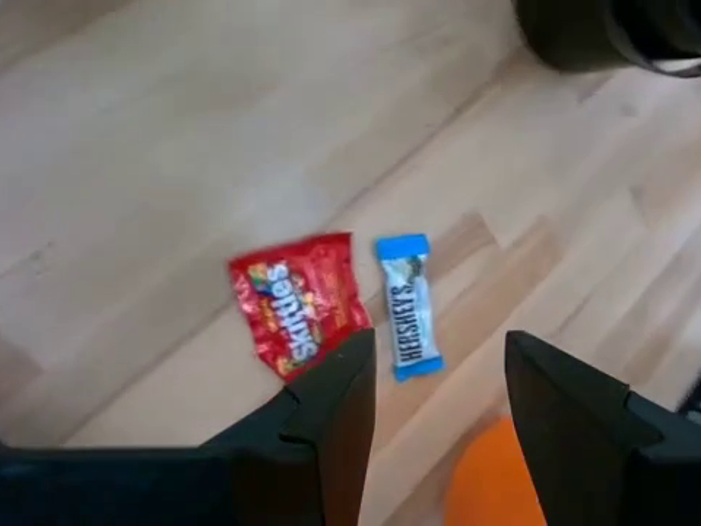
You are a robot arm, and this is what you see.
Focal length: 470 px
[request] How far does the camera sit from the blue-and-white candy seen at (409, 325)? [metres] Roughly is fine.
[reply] 0.30
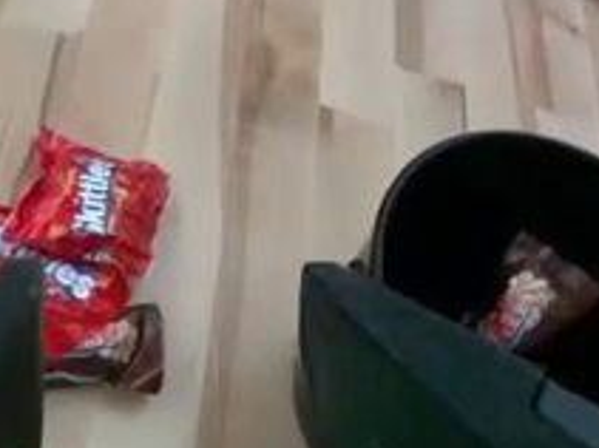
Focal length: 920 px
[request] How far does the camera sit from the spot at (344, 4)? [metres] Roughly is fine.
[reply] 0.56
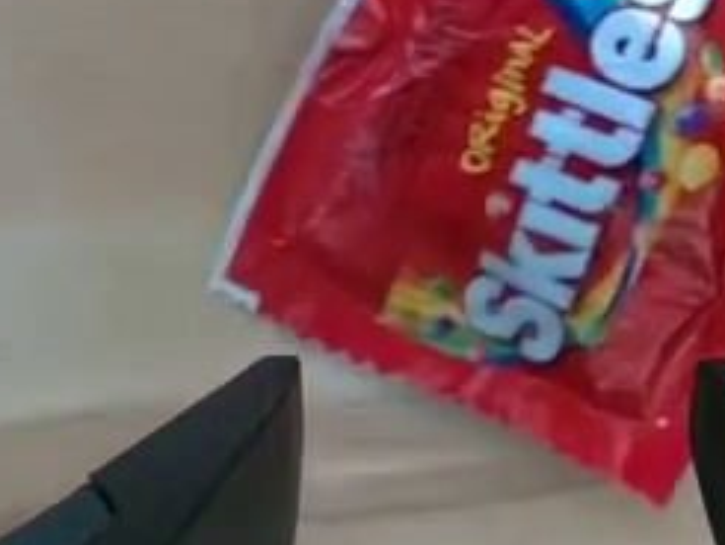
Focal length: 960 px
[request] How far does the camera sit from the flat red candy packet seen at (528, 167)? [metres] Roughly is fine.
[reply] 0.12
